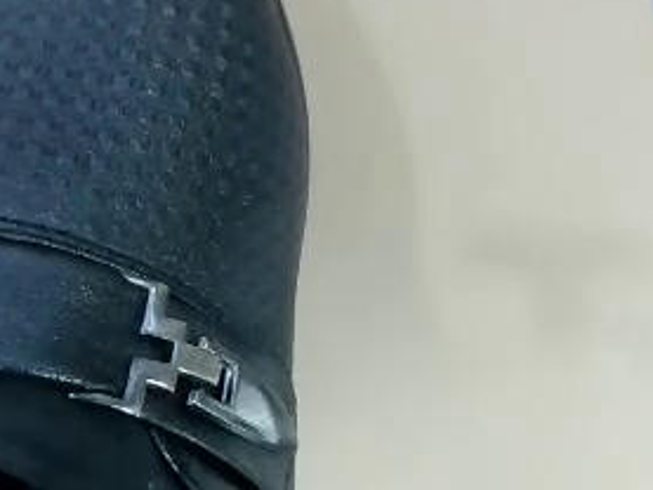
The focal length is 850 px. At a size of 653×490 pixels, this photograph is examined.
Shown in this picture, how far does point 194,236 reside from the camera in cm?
13.3

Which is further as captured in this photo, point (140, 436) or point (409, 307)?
point (409, 307)

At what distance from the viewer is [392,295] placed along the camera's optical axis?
0.376 metres

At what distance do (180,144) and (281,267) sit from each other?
0.102 feet

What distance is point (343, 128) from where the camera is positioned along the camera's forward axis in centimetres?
36.1

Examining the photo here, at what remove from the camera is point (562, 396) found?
1.252ft

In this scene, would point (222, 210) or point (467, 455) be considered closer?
point (222, 210)

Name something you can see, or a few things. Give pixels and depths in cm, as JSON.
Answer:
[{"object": "raised shoe", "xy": [71, 133], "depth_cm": 12.6}]

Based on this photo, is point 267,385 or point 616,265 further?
point 616,265

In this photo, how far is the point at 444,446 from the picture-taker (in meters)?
0.389

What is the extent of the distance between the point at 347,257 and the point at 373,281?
0.015 metres

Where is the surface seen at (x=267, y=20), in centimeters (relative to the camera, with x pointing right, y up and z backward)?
(-1.0, 4.3, -16.0)

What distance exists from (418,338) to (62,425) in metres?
0.284

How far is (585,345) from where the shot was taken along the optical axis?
1.235 ft

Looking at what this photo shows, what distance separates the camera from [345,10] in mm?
351

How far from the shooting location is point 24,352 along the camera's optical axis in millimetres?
106

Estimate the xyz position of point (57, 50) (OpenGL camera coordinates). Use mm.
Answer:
(-42, 32, -129)
